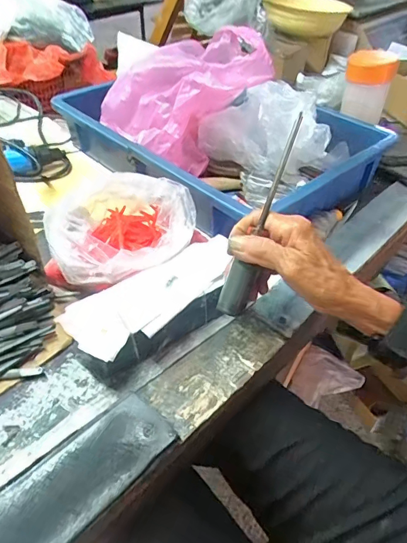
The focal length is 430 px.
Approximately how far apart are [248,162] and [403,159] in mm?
281

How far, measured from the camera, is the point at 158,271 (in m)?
0.415

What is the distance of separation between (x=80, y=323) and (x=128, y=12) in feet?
7.011

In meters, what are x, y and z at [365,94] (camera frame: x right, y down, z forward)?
(0.253, -0.278, 0.675)

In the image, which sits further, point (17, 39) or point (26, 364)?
point (17, 39)

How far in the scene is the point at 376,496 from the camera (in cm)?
37.0

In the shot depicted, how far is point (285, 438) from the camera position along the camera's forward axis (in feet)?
1.342

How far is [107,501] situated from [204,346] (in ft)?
0.508

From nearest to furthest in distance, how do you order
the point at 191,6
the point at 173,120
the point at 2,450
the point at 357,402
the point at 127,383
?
the point at 2,450 < the point at 127,383 < the point at 173,120 < the point at 191,6 < the point at 357,402

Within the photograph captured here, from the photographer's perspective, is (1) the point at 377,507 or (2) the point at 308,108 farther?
(2) the point at 308,108

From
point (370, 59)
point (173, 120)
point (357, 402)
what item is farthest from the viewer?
point (357, 402)

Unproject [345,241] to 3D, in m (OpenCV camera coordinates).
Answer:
(0.171, -0.036, 0.521)

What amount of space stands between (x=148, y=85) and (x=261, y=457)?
18.43 inches

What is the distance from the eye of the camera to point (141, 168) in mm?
550

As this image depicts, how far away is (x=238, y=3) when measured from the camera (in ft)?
2.708

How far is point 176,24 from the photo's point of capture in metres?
1.174

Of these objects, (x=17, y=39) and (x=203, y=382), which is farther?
(x=17, y=39)

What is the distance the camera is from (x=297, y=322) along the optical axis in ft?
1.367

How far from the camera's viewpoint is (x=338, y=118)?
59.4cm

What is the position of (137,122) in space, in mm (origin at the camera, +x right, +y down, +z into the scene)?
(-90, -202, 587)

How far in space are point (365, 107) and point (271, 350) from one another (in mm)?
532

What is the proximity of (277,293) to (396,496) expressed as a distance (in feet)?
0.673

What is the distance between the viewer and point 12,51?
0.923 m
